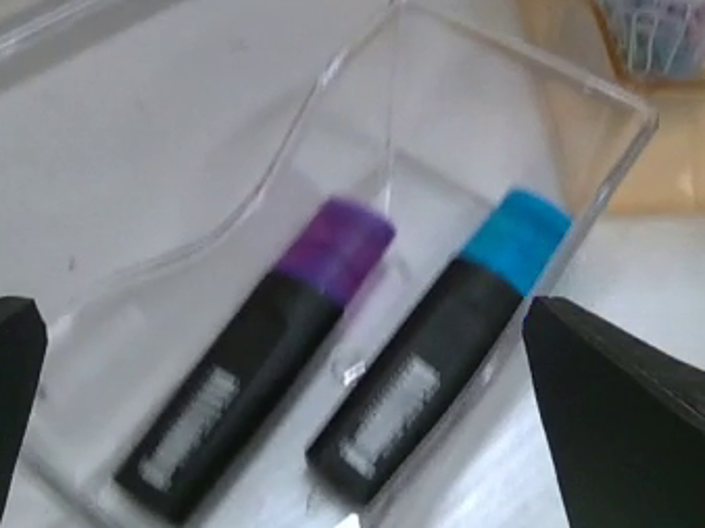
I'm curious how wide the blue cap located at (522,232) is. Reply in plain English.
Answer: Roughly 0.021 m.
